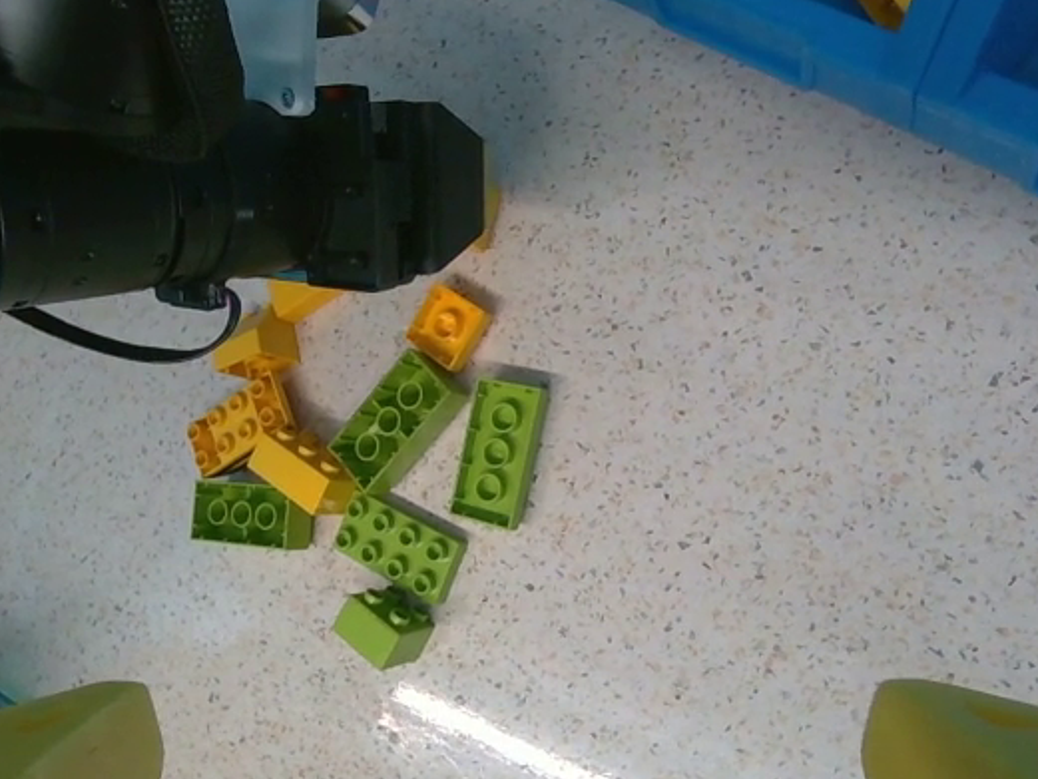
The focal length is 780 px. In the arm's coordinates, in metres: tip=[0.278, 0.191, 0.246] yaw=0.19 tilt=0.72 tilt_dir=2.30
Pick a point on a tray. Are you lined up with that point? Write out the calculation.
Tray: at (754, 22)
Going straight down, the gripper lands at: (756, 593)
Error right in the picture ≈ 0.018 m
Error up in the picture ≈ 0.206 m
Picture right, in the arm's axes = (cos(yaw), sin(yaw)) = (cos(0.19), sin(0.19)) = (0.982, 0.189)
Picture up, in the arm's axes = (-sin(yaw), cos(yaw)) = (-0.189, 0.982)
Move = error right × picture right + error up × picture up = 0.018 × (0.982, 0.189) + 0.206 × (-0.189, 0.982) = (-0.021, 0.206) m
Target = tip + move = (0.278, 0.191) + (-0.021, 0.206) = (0.257, 0.397) m
Distance to move = √((-0.021)² + 0.206²) = 0.207 m
Lined up (within 0.02 m)? 0.207 ≥ 0.02, so no
